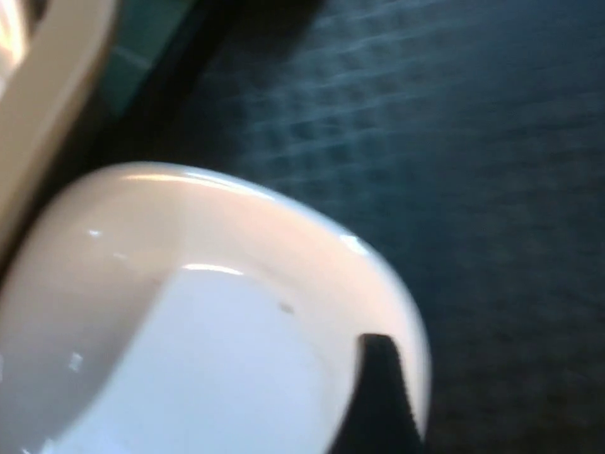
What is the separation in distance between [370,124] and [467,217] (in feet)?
0.14

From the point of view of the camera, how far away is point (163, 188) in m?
0.16

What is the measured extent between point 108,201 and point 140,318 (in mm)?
39

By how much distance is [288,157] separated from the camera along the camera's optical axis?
0.19m

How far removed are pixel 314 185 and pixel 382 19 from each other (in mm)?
59

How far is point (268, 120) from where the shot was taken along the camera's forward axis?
0.19 meters

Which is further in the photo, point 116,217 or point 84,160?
point 84,160

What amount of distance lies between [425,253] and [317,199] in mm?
38

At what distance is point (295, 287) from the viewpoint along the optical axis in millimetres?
168

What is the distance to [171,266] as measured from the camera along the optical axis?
0.17 metres

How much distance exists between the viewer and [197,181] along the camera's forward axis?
157 millimetres

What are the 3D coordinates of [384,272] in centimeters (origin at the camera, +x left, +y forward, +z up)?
(-2.1, 15.0, -1.2)

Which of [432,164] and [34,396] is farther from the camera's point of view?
[432,164]

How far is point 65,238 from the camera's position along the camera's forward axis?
16.0 cm

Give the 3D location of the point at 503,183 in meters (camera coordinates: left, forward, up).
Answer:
(-0.063, 0.181, 0.014)

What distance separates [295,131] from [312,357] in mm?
73

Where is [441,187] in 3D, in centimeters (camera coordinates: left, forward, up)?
(-4.4, 18.2, 1.2)

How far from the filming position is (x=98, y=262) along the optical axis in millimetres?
167

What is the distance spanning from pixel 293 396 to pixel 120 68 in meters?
0.12

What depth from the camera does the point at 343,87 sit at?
18.8cm
